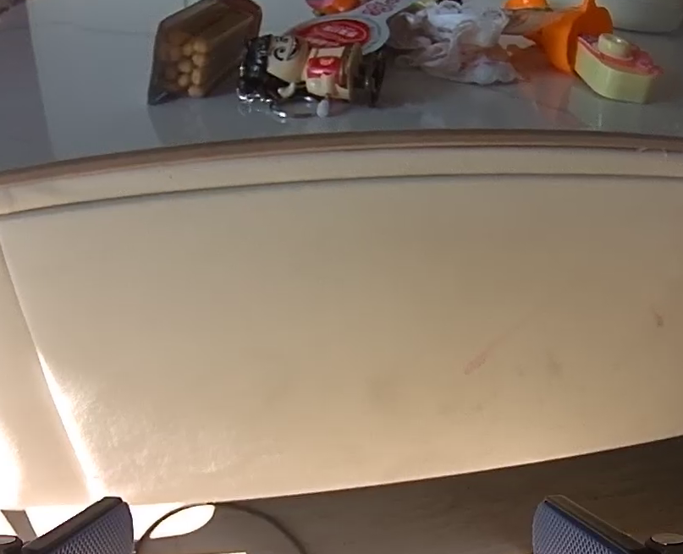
closer one? point <110, 149> / point <647, 201> point <110, 149>
closer one? point <23, 234> / point <614, 230> point <23, 234>
point <534, 196> further than 70 centimetres from cam
(Y/N) N
If I drew a straight line from point <23, 234> to point <597, 264>, how long would it be? Don't use digits. thirty-three centimetres
Under 60 centimetres from the camera, point <364, 203>? (Y/N) Y
What depth would a depth sensor at the camera report for point <597, 264>? Don't use digits. thirty-seven centimetres
